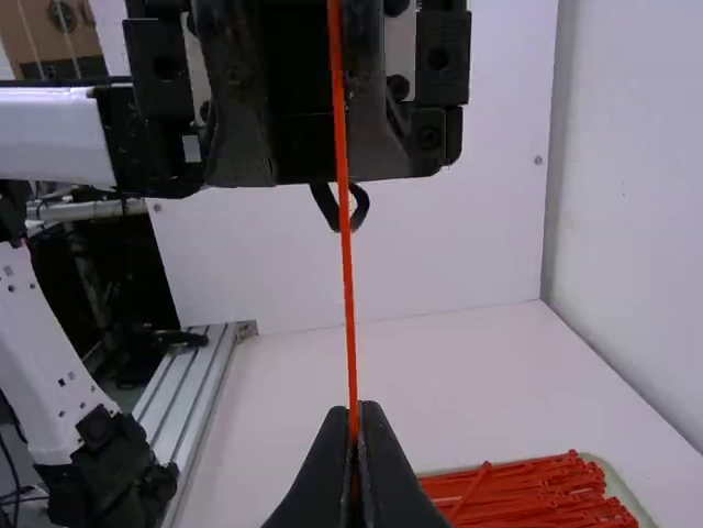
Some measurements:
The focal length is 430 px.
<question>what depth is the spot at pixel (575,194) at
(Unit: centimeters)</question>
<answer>The spot at pixel (575,194) sits about 81.2 cm away.</answer>
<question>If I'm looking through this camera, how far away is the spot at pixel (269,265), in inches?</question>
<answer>About 34.3 in.</answer>
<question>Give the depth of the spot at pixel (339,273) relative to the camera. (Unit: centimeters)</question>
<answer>Approximately 88.9 cm.</answer>
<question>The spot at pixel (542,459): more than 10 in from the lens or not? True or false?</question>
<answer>True.</answer>
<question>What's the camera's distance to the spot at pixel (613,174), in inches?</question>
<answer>About 27.5 in.</answer>
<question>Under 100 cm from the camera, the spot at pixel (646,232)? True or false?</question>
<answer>True.</answer>
